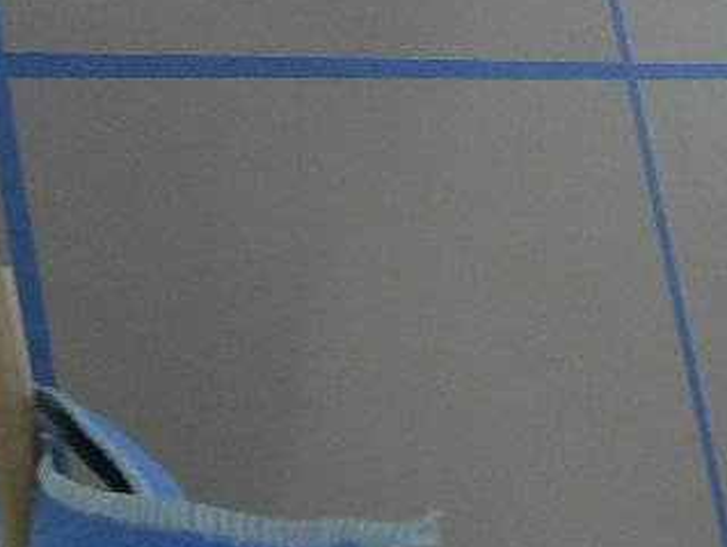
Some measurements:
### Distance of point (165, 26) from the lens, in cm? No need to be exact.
I'd estimate 43 centimetres.

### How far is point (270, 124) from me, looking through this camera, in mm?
462 millimetres from the camera.

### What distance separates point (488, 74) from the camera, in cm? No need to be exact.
Estimated at 56 centimetres.

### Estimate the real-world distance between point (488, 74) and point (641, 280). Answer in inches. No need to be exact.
About 6 inches, straight-line.

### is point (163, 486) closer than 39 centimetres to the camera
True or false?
True.

